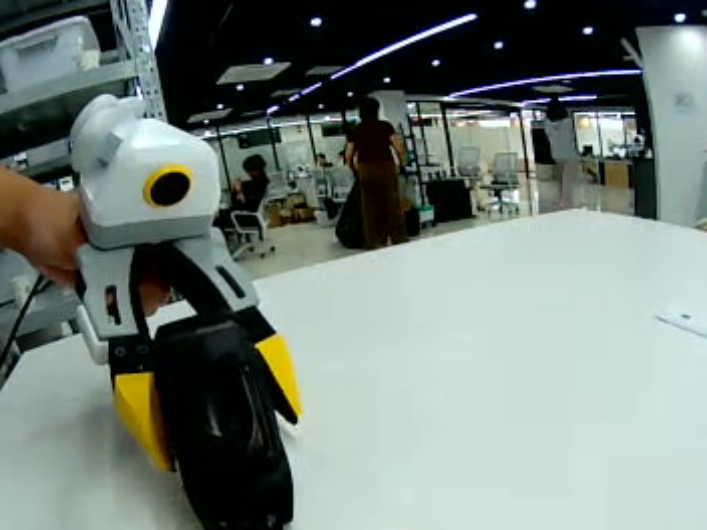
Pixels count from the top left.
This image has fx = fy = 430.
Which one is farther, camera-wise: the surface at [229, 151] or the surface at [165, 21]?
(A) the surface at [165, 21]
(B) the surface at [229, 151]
(B) the surface at [229, 151]
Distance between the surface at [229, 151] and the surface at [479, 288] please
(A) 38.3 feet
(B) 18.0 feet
(B) 18.0 feet
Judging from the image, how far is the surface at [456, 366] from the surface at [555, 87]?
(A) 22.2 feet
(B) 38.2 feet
(A) 22.2 feet
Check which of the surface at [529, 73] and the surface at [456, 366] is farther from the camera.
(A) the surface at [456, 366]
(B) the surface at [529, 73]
(B) the surface at [529, 73]
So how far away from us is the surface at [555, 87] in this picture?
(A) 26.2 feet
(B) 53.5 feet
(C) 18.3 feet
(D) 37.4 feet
(C) 18.3 feet
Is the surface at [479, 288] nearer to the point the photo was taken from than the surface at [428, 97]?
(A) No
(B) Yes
(B) Yes
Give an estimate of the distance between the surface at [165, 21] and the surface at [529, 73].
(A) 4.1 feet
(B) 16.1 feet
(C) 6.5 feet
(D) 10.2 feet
(B) 16.1 feet
